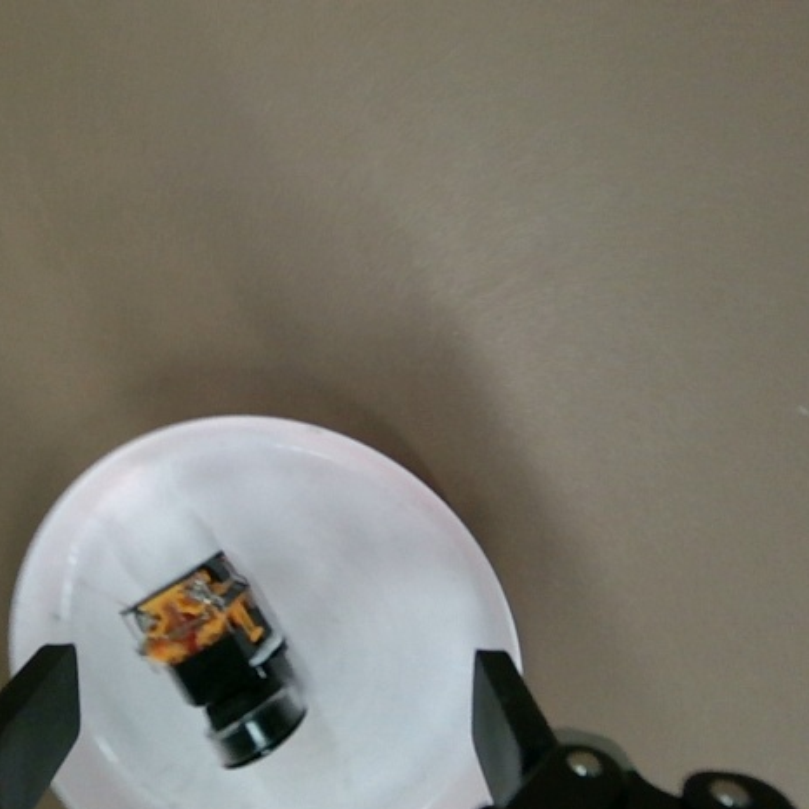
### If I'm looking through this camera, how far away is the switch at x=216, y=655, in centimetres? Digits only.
22

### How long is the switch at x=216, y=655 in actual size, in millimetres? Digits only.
65

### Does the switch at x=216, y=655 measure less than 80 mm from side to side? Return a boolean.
True

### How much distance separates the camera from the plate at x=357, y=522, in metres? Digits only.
0.24

